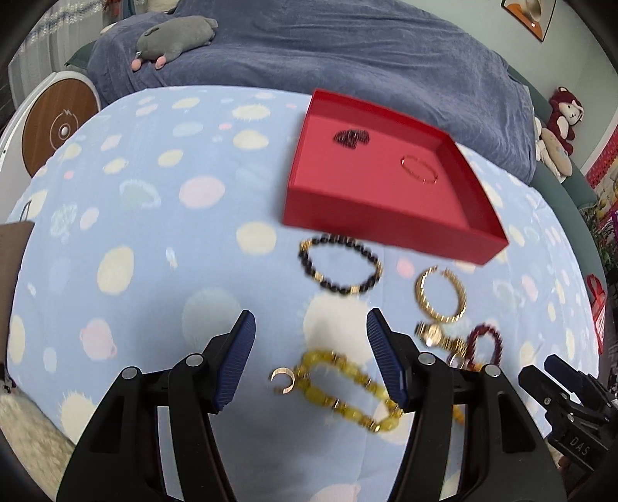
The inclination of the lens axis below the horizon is 56 deg.
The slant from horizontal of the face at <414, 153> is 1 deg.
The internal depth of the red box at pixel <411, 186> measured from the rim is 48 millimetres.
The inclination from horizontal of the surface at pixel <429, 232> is 88 deg.
